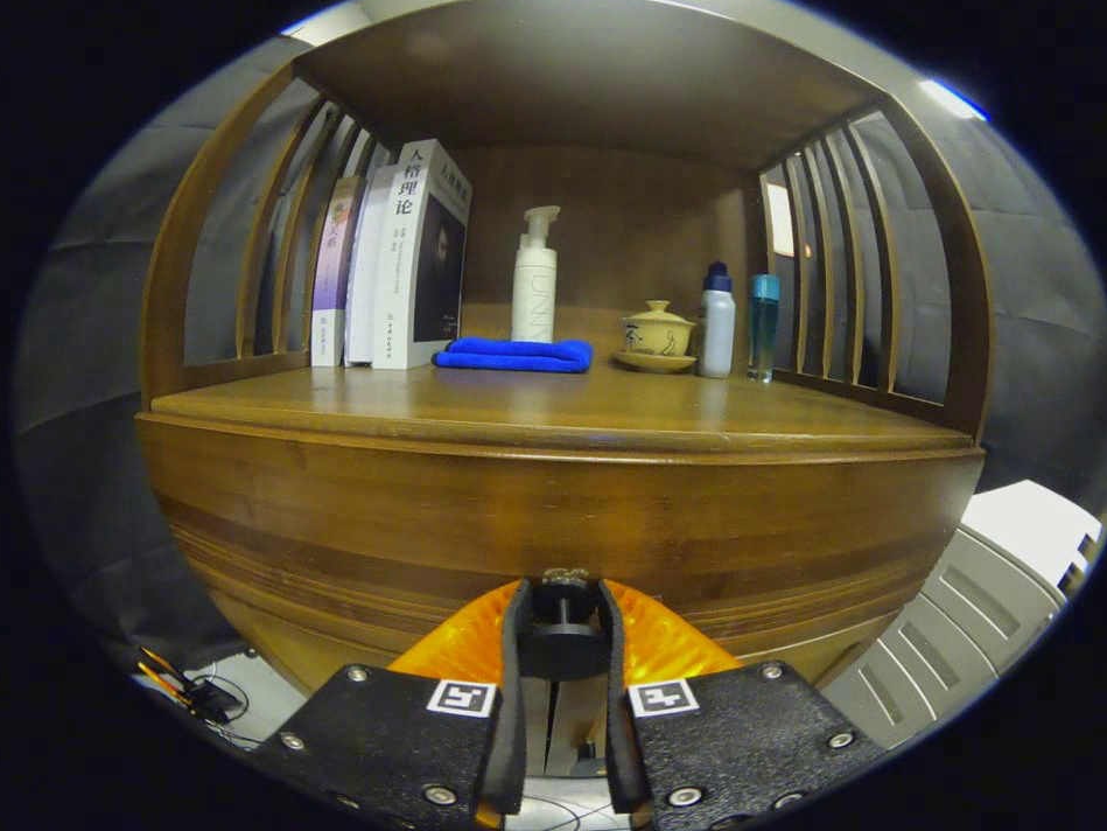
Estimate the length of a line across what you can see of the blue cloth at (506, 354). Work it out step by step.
Real span ~ 13.8 cm
Endpoints: (438, 353), (592, 356)
Span in the image = sqrt((592 - 438)**2 + (356 - 353)**2) = 154 px
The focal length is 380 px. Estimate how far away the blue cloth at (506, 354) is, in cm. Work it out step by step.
Depth = focal length * real span / span in the image = 380 * 13.8 / 154 = 34.1 cm
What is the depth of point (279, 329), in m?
0.265
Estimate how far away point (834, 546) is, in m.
0.142
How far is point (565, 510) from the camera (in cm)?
13.5
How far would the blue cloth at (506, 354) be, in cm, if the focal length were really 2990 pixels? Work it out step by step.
Depth = focal length * real span / span in the image = 2990 * 13.8 / 154 = 267.9 cm
